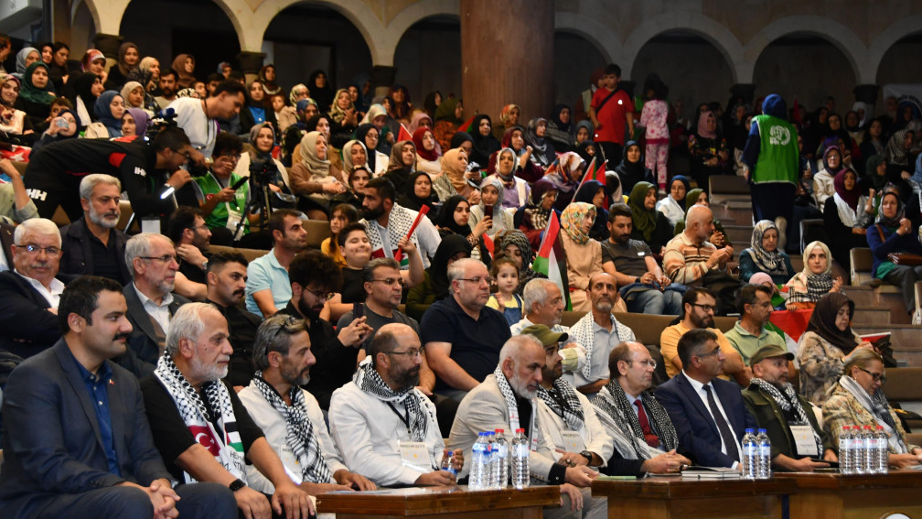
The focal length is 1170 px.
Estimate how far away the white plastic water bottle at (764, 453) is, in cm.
410.9
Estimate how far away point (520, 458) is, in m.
3.785
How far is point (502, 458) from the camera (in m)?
3.613
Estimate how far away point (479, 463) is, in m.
3.592
